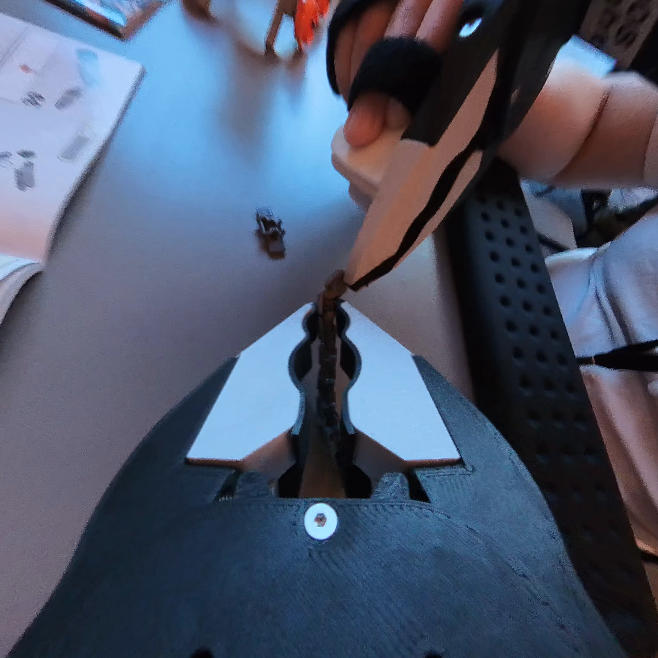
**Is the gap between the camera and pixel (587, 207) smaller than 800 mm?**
no

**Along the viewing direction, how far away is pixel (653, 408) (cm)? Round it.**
~22 cm

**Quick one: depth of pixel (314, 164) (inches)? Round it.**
~9 in

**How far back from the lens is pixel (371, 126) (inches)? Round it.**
~5 in

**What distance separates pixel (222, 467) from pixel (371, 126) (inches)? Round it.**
~6 in

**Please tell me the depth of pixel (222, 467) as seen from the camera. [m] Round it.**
~0.06 m

